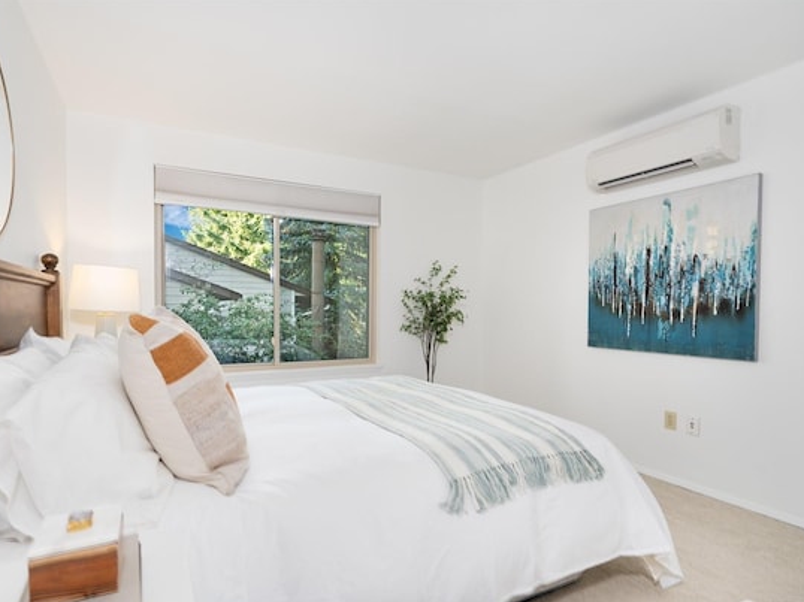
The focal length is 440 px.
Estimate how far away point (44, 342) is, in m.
1.52
